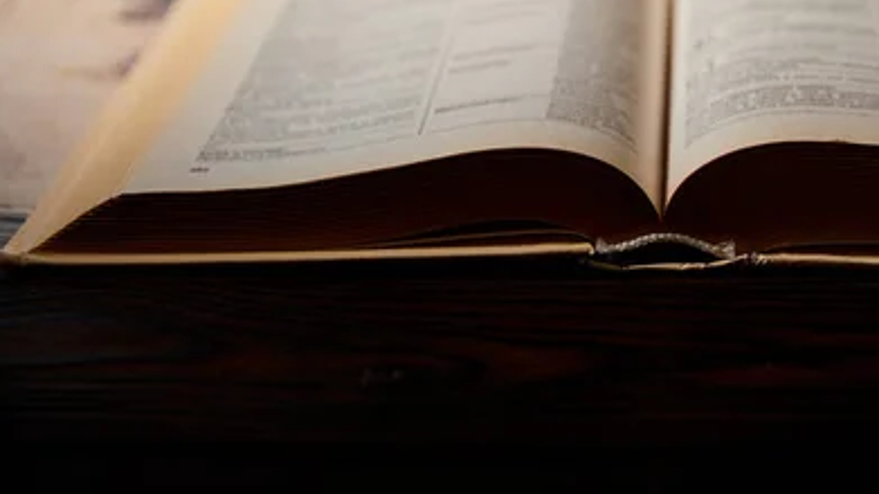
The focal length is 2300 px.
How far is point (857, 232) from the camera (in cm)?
64.8
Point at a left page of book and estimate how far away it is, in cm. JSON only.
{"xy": [430, 52], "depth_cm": 71.4}
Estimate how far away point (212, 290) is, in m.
0.638
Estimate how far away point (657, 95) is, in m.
0.701
